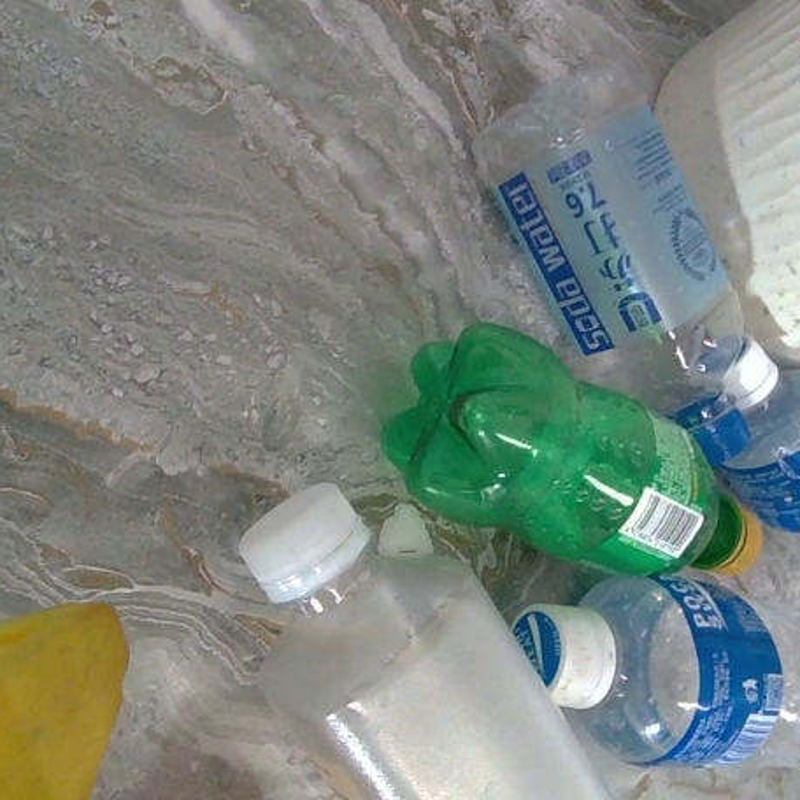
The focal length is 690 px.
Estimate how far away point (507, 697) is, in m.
0.176
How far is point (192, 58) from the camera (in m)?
0.215
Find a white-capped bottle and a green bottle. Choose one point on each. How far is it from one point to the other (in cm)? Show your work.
White-capped bottle: at (399, 676), depth ≈ 16.0 cm
Green bottle: at (527, 450), depth ≈ 19.6 cm
Offset across the image ≈ 6.0 cm
Depth offset = 19.6 - 16.0 = 3.6 cm
Total distance = sqrt(offset across the image^2 + depth offset^2) = sqrt(6.0^2 + 3.6^2) = 7.0 cm
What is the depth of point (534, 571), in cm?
26.2
